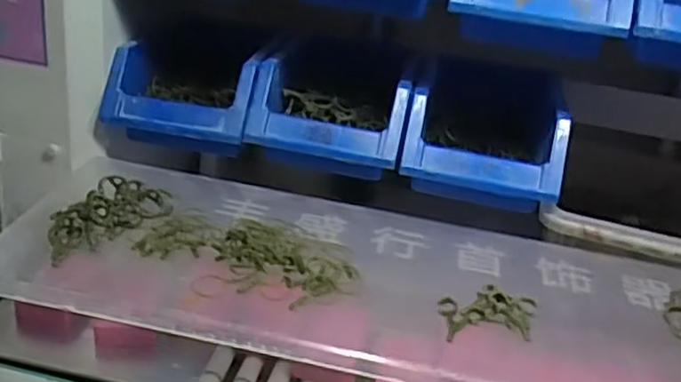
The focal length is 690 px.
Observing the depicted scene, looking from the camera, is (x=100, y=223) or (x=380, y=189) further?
(x=380, y=189)

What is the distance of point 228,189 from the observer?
20.94 inches

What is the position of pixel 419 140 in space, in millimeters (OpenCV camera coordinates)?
(62, -39, 537)

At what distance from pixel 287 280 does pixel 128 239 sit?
11.2 centimetres

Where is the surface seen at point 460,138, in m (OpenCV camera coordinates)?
(0.109, -0.048, 0.621)

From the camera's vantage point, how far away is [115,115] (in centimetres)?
56.9

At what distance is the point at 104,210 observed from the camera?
1.514 feet

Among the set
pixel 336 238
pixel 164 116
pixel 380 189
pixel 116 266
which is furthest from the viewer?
pixel 380 189

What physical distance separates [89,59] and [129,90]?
0.134ft

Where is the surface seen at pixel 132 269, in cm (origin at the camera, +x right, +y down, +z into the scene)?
(-13.1, 4.9, 43.0)

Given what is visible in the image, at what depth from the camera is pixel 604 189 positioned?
2.194 feet

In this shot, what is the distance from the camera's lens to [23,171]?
23.01 inches

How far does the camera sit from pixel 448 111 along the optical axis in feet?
2.063

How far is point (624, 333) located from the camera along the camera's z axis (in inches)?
16.78

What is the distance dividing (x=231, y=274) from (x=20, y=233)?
0.144 meters

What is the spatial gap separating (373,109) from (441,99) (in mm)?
69

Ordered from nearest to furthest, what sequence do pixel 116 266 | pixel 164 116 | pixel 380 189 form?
pixel 116 266 → pixel 164 116 → pixel 380 189

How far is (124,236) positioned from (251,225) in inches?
3.29

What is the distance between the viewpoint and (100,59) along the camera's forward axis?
1.852 ft

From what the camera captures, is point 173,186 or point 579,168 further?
point 579,168

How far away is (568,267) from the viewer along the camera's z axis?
0.487 metres

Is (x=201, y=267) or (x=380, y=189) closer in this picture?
(x=201, y=267)

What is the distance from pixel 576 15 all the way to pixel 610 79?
8.59 inches
